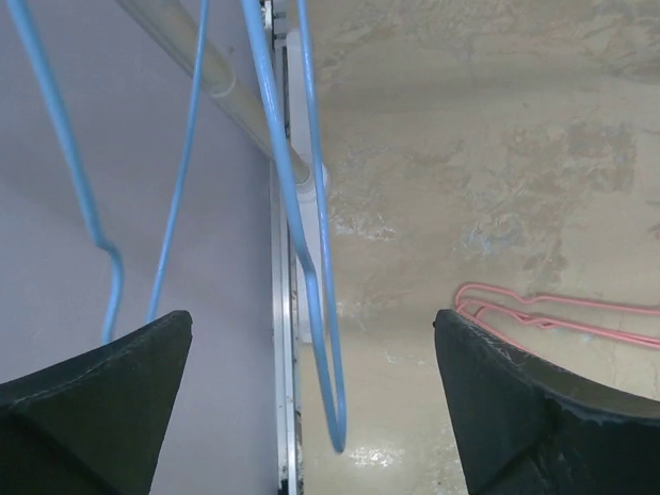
- sensor-to-point at (x=83, y=161) distance: 23.3 centimeters
- lens-to-point at (x=368, y=240) distance: 49.3 centimeters
- nearer item, the point at (x=112, y=110) vs the point at (x=408, y=36): the point at (x=112, y=110)
- the point at (x=390, y=53) camera depth: 51.0 centimeters
- real distance the point at (x=368, y=240) to the point at (x=83, y=161): 32.1 centimeters
